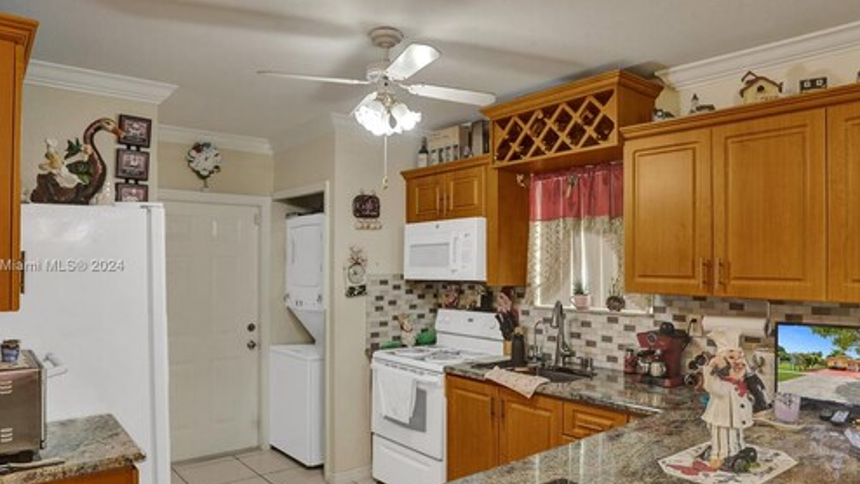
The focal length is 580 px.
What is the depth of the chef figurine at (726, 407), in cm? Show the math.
Opposite edges: (724, 348), (730, 457)
True size ≈ 32.7 cm
Size in pixels = sqrt((730 - 724)^2 + (457 - 348)^2) = 109 px
Distance from the camera = focal length * true size / size in pixels = 580 * 32.7 / 109 = 174.0 cm
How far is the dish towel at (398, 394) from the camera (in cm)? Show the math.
Opposite edges: (396, 371), (396, 421)
True size ≈ 32.9 cm
Size in pixels = 421 - 371 = 50 px
Distance from the camera = focal length * true size / size in pixels = 580 * 32.9 / 50 = 381.6 cm
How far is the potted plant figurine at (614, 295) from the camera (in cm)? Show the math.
Opposite edges: (612, 278), (616, 312)
True size ≈ 20.3 cm
Size in pixels = sqrt((616 - 612)^2 + (312 - 278)^2) = 34 px
Distance from the camera = focal length * true size / size in pixels = 580 * 20.3 / 34 = 346.3 cm
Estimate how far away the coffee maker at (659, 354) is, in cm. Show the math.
Opposite edges: (664, 322), (663, 386)
True size ≈ 33.9 cm
Size in pixels = sqrt((664 - 663)^2 + (386 - 322)^2) = 64 px
Distance from the camera = focal length * true size / size in pixels = 580 * 33.9 / 64 = 307.2 cm
